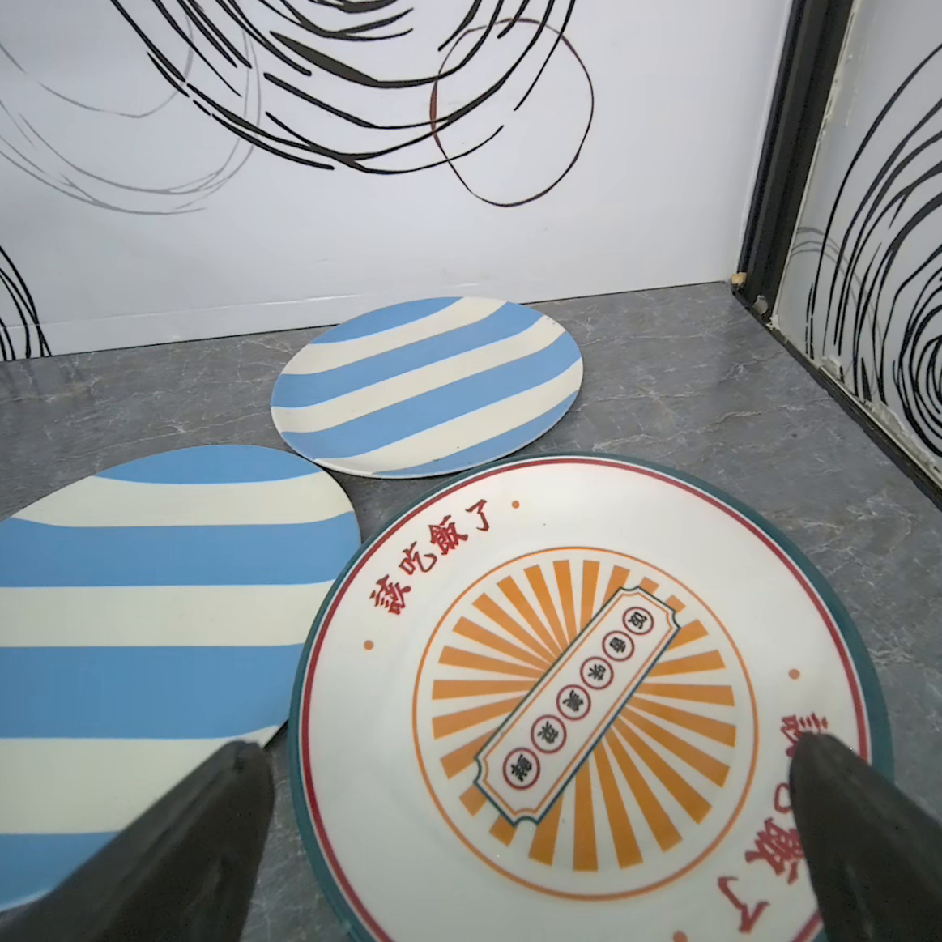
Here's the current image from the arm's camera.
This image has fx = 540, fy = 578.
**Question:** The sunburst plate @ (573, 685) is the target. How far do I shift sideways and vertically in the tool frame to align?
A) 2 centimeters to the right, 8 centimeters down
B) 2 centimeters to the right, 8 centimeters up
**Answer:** A

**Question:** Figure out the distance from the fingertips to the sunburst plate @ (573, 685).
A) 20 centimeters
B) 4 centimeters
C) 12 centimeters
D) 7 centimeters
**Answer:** C

